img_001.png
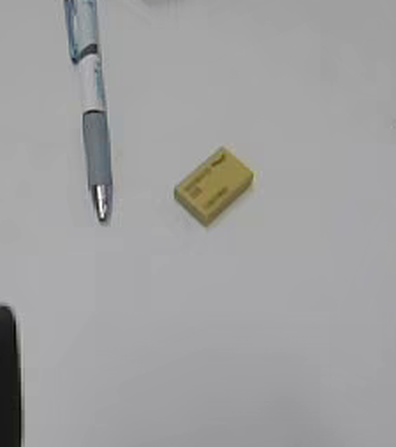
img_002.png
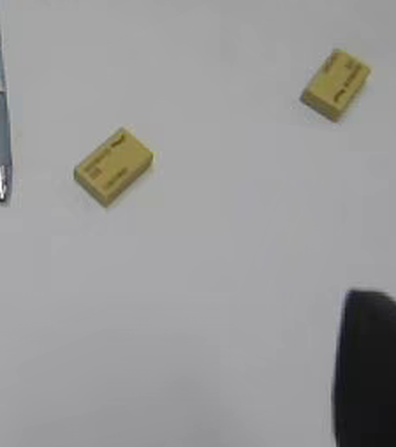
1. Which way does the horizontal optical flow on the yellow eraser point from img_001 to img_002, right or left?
left
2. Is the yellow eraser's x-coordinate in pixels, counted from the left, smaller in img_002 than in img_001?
yes
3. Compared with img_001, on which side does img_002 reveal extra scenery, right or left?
right
